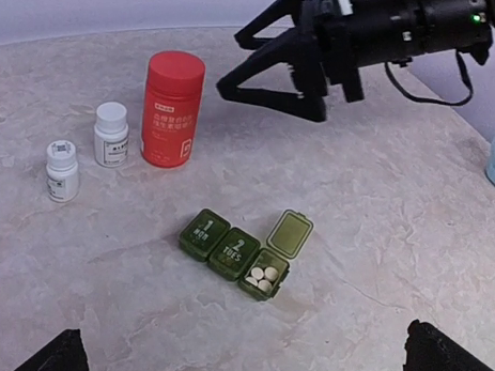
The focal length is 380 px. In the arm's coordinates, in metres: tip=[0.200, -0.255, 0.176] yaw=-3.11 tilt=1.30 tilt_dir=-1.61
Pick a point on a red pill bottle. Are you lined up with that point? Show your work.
Red pill bottle: pixel (174, 81)
Spot straight below the gripper: below the image
Error right in the image ≈ -0.040 m
Error up in the image ≈ 0.242 m
Image right, in the arm's axes = (cos(yaw), sin(yaw)) = (cos(-3.11), sin(-3.11)) = (-1.000, -0.032)
Image up, in the arm's axes = (-sin(yaw), cos(yaw)) = (0.032, -1.000)
Move = error right × image right + error up × image up = -0.040 × (-1.000, -0.032) + 0.242 × (0.032, -1.000) = (0.048, -0.241) m
Target = tip + move = (0.200, -0.255) + (0.048, -0.241) = (0.248, -0.496) m
Distance to move = √(0.048² + (-0.241)²) = 0.246 m
Lined up (within 0.02 m)? 0.246 ≥ 0.02, so no
